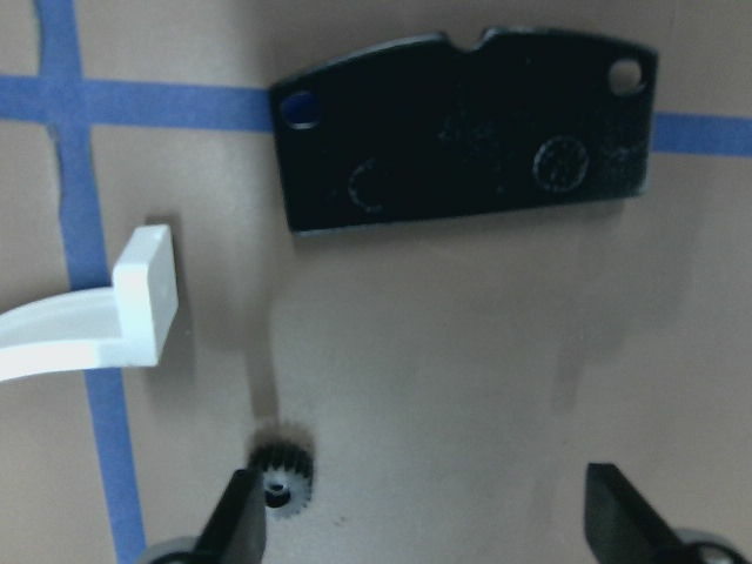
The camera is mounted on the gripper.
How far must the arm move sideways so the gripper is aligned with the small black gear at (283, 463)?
From here, 4.1 cm to the left.

